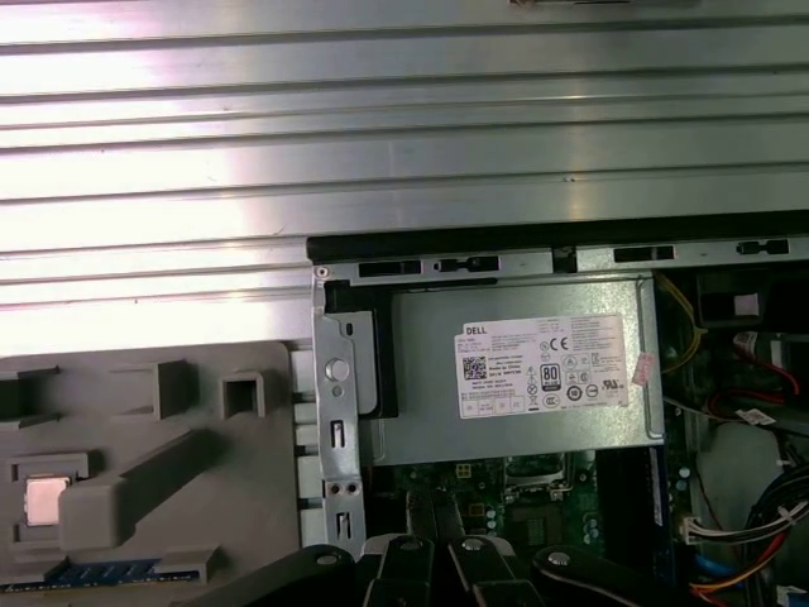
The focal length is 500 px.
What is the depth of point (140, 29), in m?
0.386
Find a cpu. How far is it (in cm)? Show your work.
Location: (47, 498)
Opposite edges: (48, 477), (48, 525)
Size in pixels = 525 - 477 = 48 px
Actual size: about 3.4 cm
Distance = focal length * actual size / size in pixels = 500 * 3.4 / 48 = 35.4 cm
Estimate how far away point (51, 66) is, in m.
0.384
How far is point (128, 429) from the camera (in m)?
0.368
